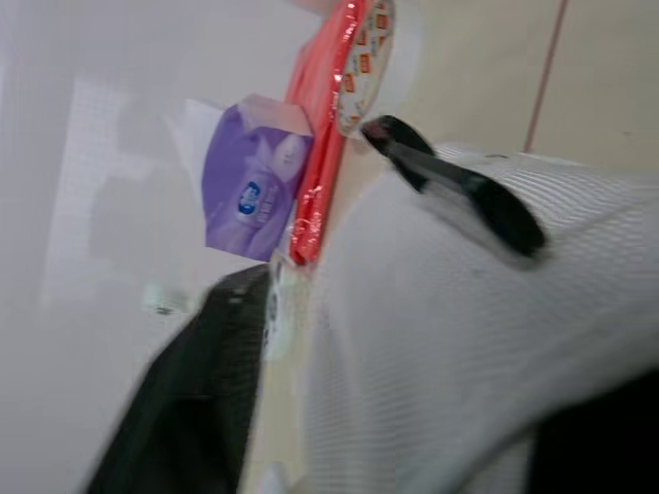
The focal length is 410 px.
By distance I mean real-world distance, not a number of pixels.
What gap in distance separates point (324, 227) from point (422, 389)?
9.05 inches

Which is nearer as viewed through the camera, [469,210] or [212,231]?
[469,210]

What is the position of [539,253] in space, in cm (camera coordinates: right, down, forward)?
(3.5, 0.1, 6.8)

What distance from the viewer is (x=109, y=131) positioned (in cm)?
54.3

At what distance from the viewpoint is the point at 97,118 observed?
1.757ft

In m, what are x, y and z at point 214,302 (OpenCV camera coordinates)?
(-0.023, 0.011, 0.081)

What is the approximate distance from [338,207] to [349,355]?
0.185 meters

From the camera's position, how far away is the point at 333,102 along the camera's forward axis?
0.287m

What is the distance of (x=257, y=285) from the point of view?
0.327 feet

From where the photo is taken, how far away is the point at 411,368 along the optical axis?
8.4 cm

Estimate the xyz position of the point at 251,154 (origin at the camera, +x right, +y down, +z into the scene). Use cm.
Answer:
(-5.9, -7.0, 30.1)

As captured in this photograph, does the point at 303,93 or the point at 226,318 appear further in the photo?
the point at 303,93

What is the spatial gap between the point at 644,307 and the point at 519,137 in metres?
0.092

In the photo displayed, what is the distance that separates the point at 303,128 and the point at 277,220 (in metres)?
0.075

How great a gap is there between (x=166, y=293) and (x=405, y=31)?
0.508 meters

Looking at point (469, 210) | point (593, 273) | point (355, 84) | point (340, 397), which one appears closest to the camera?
point (593, 273)

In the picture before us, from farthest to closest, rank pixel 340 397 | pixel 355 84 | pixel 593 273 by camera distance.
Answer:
pixel 355 84 → pixel 340 397 → pixel 593 273

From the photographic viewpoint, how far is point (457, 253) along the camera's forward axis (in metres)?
0.083

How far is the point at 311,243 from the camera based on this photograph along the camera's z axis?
302 millimetres

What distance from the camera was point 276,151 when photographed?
0.300 metres

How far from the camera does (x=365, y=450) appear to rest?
0.089 meters

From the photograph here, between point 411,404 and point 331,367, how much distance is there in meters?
0.042

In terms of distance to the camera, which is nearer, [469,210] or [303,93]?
[469,210]
